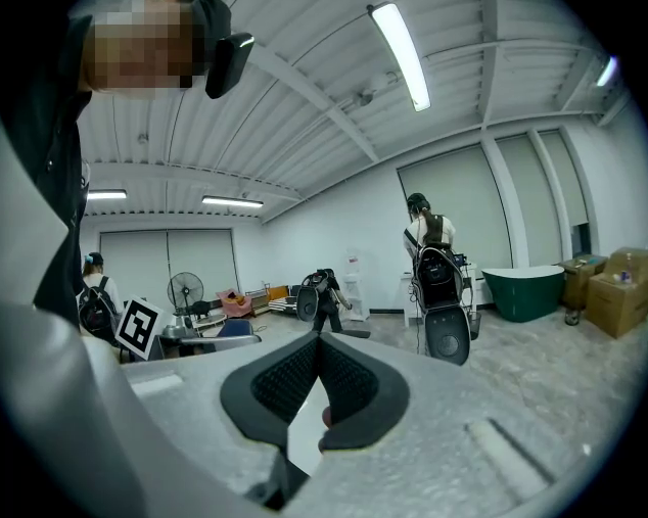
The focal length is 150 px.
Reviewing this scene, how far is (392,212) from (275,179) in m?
2.242

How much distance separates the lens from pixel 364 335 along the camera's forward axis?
46.1cm

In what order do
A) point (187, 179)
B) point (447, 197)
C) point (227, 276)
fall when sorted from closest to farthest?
point (187, 179)
point (447, 197)
point (227, 276)

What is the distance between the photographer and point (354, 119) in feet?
5.065

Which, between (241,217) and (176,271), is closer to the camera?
(176,271)

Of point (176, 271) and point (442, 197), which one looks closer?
point (442, 197)

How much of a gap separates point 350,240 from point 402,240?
97.2 centimetres

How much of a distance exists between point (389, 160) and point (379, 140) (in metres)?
0.489

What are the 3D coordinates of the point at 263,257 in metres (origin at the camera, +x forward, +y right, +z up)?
(4.520, -1.853, 0.028)

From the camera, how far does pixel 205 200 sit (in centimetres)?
206.4

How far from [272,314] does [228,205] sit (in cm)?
292.7

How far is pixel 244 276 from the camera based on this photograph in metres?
4.054

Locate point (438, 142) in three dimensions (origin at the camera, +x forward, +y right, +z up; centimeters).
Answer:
(183.1, 190.0, 189.5)

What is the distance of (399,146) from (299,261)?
3.141 m

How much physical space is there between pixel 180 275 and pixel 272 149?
3113mm

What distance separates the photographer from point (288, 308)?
3248 mm

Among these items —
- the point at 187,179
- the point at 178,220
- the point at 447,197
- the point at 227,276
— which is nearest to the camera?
the point at 187,179

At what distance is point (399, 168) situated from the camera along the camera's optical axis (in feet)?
7.589

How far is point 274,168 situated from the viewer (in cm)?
232.6

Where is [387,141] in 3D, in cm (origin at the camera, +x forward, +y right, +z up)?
(201.9, 103.4, 187.2)

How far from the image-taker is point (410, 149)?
1.975 metres

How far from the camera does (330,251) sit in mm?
3264

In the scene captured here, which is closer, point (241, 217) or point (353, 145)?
point (353, 145)
